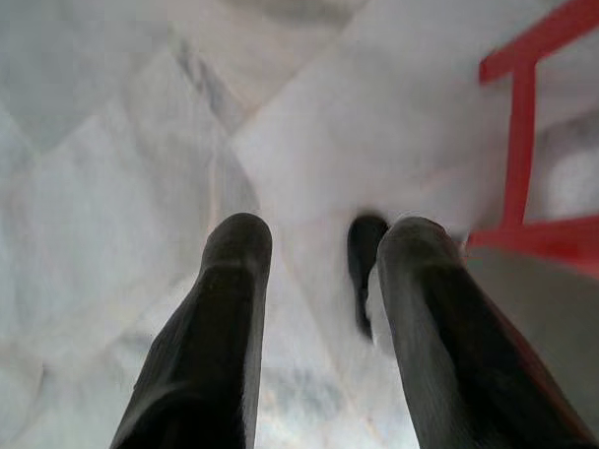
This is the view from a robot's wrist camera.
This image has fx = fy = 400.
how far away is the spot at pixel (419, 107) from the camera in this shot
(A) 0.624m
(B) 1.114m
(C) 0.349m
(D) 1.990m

A

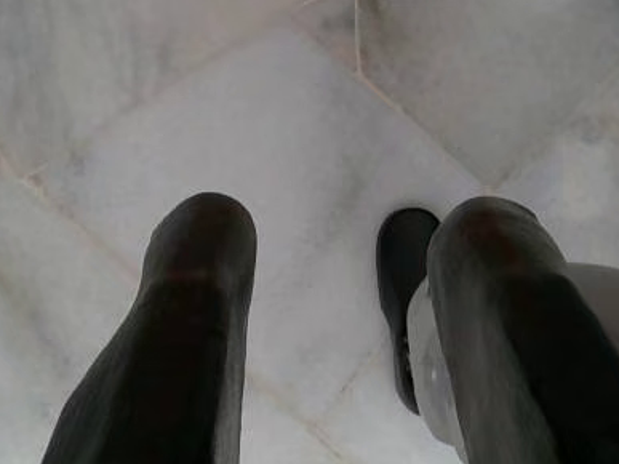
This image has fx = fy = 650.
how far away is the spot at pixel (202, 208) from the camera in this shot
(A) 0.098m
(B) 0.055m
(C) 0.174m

A

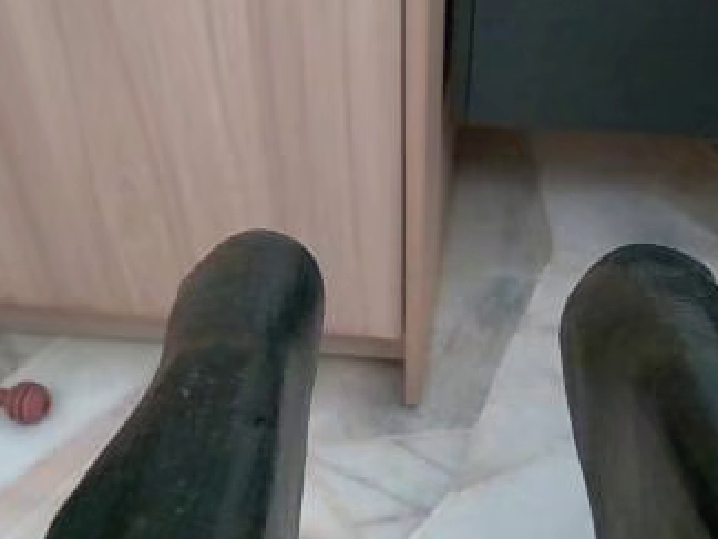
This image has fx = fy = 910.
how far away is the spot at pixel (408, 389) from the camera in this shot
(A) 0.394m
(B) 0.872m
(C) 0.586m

B

